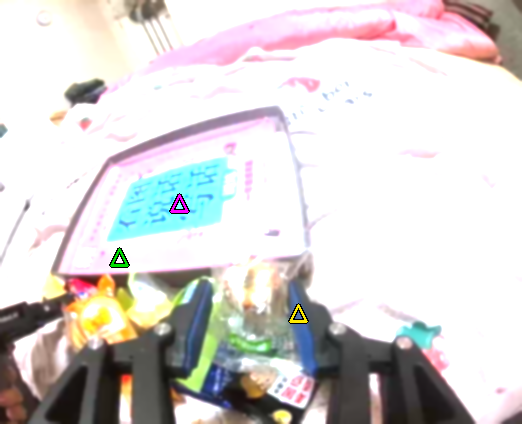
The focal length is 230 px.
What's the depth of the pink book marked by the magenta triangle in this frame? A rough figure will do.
approx. 242mm
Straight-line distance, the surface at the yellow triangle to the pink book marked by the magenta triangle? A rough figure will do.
approx. 194mm
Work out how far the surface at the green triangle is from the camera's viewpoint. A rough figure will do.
approx. 215mm
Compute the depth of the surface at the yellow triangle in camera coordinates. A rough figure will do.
approx. 88mm
